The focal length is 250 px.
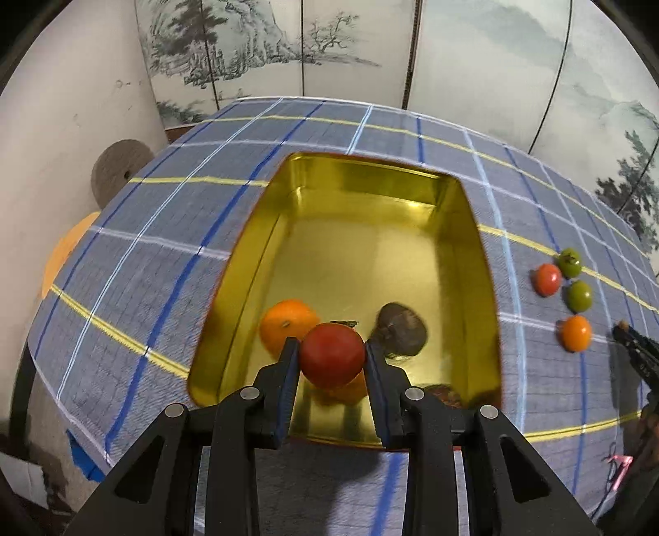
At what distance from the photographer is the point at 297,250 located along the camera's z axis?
0.221 metres

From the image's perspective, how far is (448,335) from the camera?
18.0 centimetres

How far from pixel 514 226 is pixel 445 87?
2.161ft

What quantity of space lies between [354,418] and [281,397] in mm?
93

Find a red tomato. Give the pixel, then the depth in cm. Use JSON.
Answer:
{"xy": [332, 358], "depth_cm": 10.1}

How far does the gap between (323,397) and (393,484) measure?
0.080 m

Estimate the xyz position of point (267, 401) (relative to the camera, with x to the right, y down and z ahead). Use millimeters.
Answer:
(-20, 40, 74)

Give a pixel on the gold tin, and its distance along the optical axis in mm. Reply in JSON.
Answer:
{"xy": [243, 264], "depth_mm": 177}

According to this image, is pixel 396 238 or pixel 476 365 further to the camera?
pixel 396 238

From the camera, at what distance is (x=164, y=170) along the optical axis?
0.312 meters

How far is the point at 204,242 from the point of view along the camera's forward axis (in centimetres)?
22.8

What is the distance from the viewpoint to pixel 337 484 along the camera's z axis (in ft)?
0.401

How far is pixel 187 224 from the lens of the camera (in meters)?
0.243

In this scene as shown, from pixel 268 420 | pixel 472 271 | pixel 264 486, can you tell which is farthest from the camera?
pixel 472 271

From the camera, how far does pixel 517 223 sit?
260 mm

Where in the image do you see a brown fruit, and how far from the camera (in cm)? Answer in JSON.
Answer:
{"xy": [402, 330], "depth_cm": 15.1}

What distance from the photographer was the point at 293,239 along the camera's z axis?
22.8cm

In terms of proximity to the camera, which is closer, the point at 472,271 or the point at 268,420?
the point at 268,420

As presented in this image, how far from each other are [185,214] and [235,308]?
0.523ft

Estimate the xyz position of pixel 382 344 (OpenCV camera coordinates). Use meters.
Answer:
(0.034, 0.041, 0.155)
